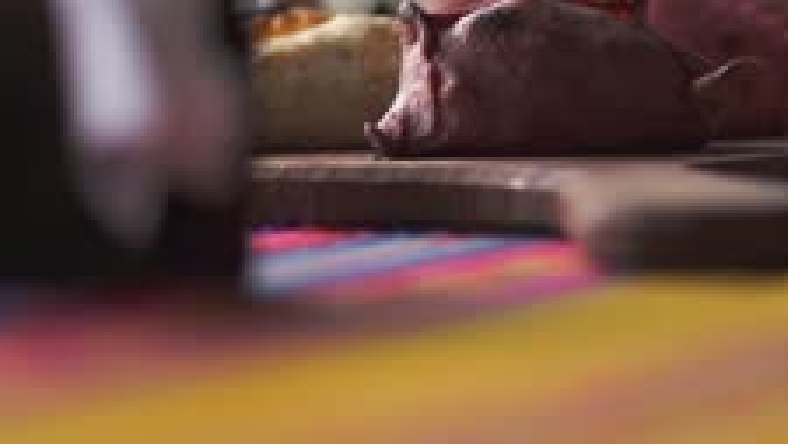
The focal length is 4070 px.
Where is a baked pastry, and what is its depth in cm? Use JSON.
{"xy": [320, 78], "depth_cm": 120.0}
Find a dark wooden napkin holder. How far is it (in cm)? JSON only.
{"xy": [1, 145], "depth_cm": 94.7}
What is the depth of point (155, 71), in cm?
93.4
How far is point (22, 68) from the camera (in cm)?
94.8
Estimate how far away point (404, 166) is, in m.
1.12
